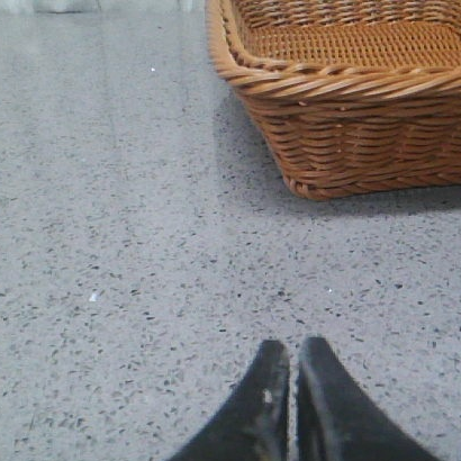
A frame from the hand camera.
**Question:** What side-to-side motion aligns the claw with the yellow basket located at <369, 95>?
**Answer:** Right: 3.1 centimetres

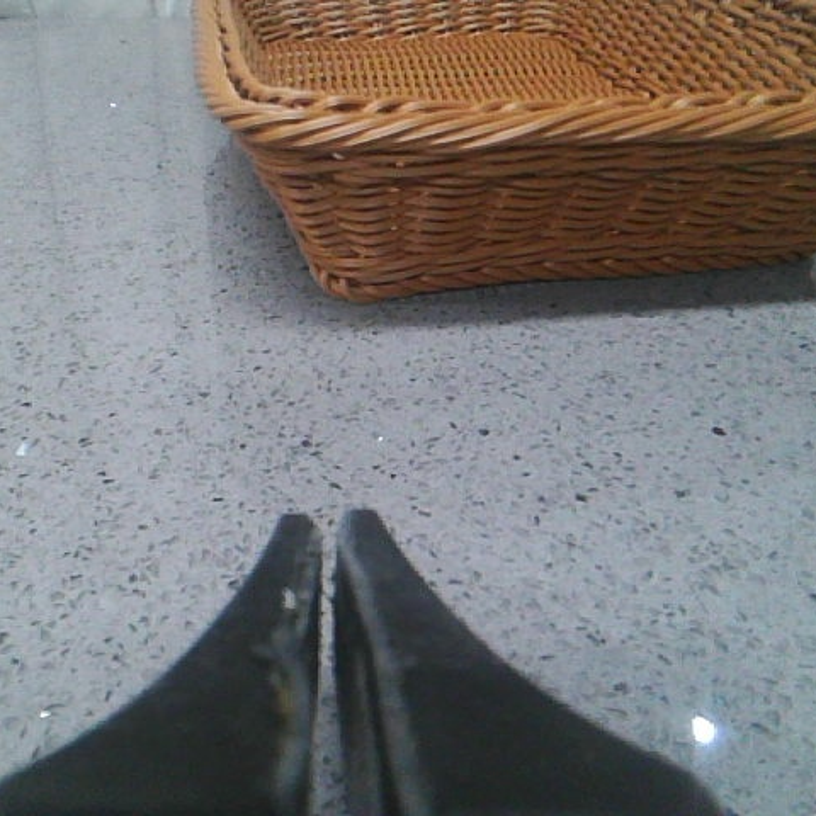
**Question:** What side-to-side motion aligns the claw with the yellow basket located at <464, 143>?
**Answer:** Right: 3.6 centimetres

